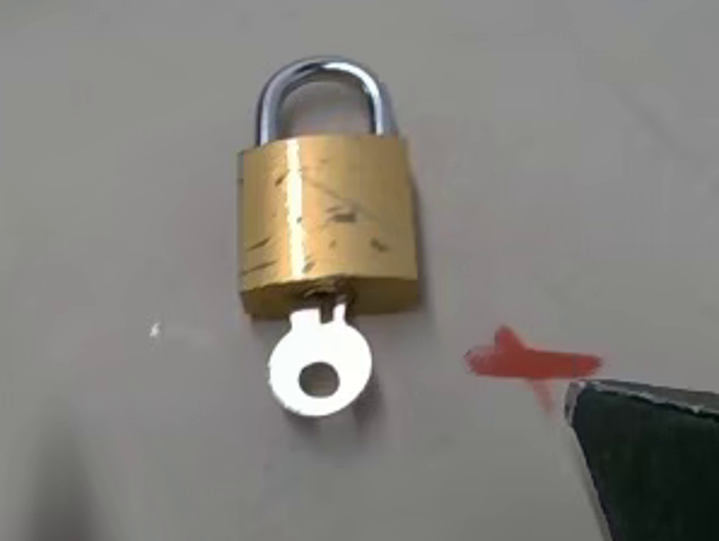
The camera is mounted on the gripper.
Is the brass padlock at (331, 220) more than 20 centimetres from where the picture was taken? Return a boolean.

false

Please compute the straight-line distance between the key at (322, 363) and the brass padlock at (331, 220). In centimeters, please.

1.8 centimetres

Give me the depth of the key at (322, 363). In centimeters, please.

12.3 centimetres

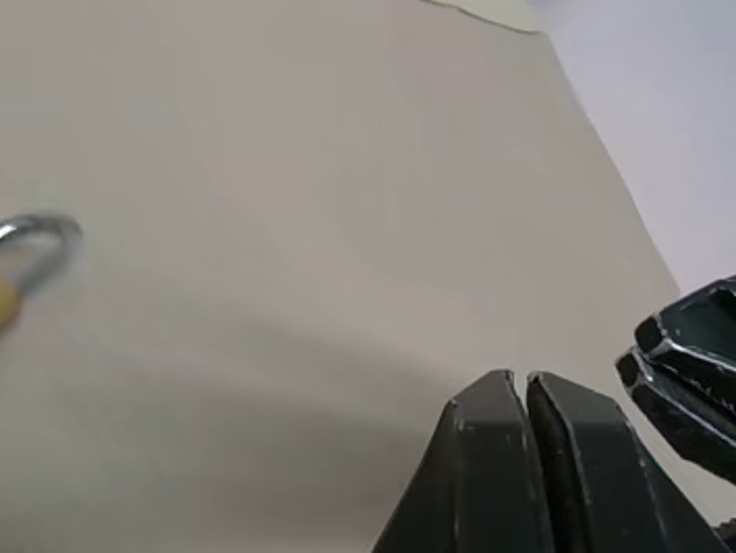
Is the point at (181, 504) more than 40 centimetres from where the picture was taken? Return a boolean.

false

Please compute the straight-line distance between the point at (181, 504) and the point at (231, 1). In centimeters, please.

18.1 centimetres

Give me the depth of the point at (488, 377). In centimeters, please.

9.0 centimetres

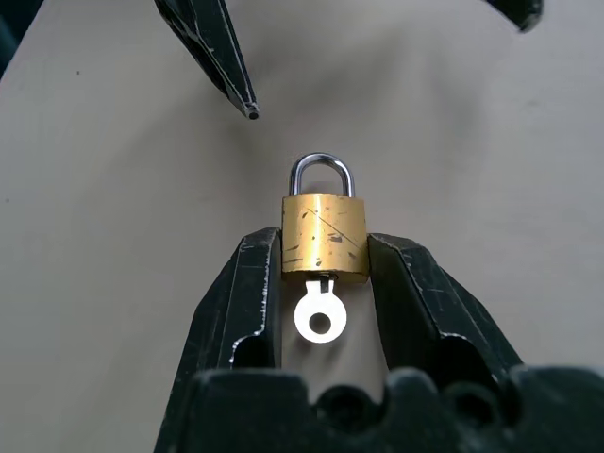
Is the padlock at (325, 235) more than 5 centimetres from where the picture was taken? Return a boolean.

true

Please compute the straight-line distance between the padlock at (325, 235) and the point at (185, 214). In centimeters, please.

5.4 centimetres

Give me the depth of the point at (460, 328). In centimeters, please.

6.3 centimetres

